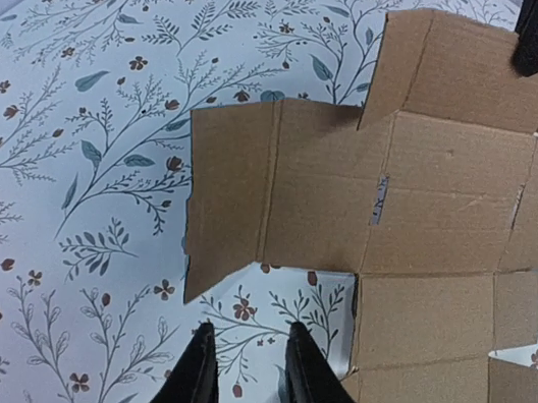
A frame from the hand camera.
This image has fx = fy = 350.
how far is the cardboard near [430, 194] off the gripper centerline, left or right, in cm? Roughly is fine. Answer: Best guess: 10 centimetres right.
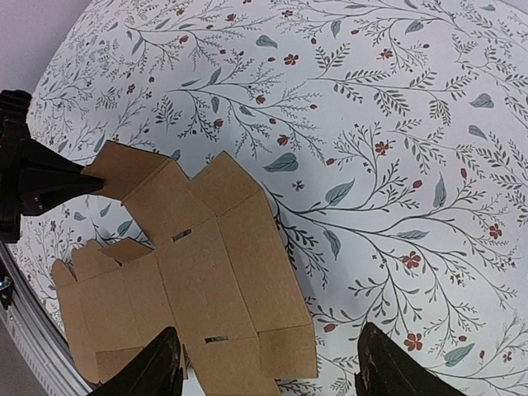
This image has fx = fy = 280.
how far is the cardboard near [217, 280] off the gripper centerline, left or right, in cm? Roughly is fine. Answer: Best guess: 4 centimetres left.
